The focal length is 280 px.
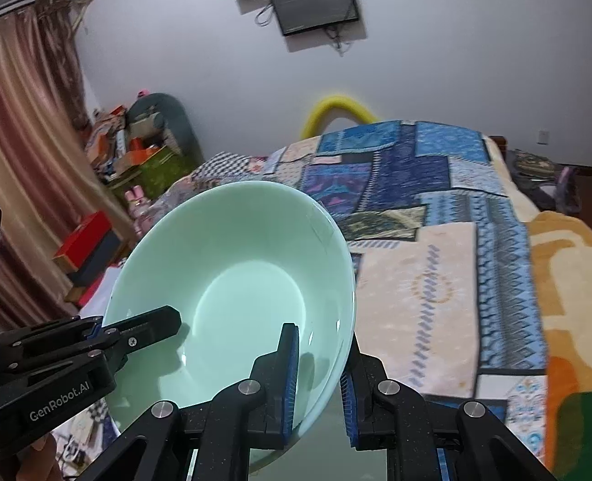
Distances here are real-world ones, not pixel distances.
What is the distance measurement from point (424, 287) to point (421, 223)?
0.601 feet

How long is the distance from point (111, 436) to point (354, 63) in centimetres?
164.5

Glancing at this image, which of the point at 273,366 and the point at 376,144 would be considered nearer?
the point at 273,366

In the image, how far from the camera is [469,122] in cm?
125.1

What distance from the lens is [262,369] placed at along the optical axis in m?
0.083

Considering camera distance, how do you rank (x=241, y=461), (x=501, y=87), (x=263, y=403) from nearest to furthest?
(x=241, y=461)
(x=263, y=403)
(x=501, y=87)

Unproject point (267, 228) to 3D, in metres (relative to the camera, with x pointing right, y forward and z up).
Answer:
(-0.015, 0.151, 0.006)

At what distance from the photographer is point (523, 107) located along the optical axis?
41.65 inches

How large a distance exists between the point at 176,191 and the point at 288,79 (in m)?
0.865

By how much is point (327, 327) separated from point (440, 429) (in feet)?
0.205

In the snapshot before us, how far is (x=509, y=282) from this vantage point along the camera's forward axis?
0.935 ft

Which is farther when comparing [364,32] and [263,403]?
[364,32]

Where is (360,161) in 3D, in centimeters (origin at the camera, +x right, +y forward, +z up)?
(17.2, 73.6, 21.7)

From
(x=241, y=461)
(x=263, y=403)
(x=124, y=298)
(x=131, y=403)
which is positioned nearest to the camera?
(x=241, y=461)

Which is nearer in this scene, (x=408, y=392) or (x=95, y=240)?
(x=408, y=392)

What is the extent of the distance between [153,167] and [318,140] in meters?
1.065

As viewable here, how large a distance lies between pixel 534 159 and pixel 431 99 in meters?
0.635

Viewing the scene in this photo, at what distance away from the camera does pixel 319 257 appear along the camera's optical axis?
0.125 metres

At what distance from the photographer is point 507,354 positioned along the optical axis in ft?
0.706

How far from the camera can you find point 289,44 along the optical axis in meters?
1.220

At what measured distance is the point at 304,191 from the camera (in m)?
0.732

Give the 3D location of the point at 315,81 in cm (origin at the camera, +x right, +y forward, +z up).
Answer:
(9.0, 133.8, 85.7)

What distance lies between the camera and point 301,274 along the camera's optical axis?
140mm
